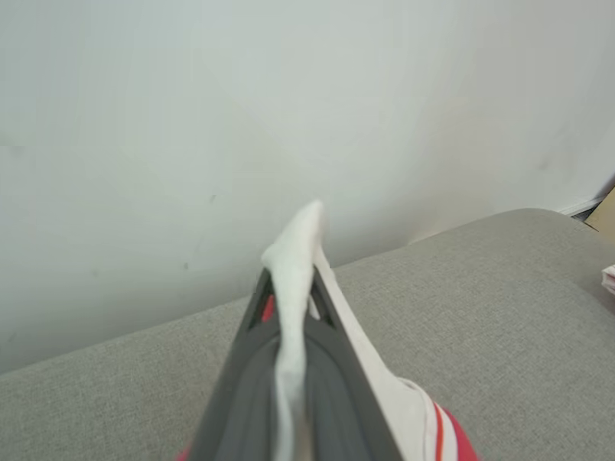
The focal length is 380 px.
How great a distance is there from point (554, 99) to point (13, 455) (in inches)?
27.76

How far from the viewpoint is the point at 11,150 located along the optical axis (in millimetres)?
233

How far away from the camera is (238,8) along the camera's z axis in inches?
9.89

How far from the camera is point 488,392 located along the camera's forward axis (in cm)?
25.6

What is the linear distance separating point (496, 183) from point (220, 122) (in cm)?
52.0

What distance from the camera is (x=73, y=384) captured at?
8.31 inches

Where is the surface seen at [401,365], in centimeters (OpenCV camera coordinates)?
(6.2, 9.1, 26.1)

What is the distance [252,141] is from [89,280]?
0.201 m

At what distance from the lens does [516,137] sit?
58.0cm

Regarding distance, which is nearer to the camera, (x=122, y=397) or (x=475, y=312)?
(x=122, y=397)

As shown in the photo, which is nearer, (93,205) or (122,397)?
(122,397)

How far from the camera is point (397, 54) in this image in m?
0.353

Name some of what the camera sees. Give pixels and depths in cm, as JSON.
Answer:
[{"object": "pale wall", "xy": [97, 104], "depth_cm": 24.4}]

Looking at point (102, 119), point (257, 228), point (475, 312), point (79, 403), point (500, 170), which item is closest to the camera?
point (79, 403)

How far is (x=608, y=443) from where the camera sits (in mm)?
244

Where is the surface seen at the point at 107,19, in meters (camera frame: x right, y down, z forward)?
(-0.123, -0.130, 0.214)

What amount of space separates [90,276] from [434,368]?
301 millimetres

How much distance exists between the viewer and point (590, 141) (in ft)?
2.372
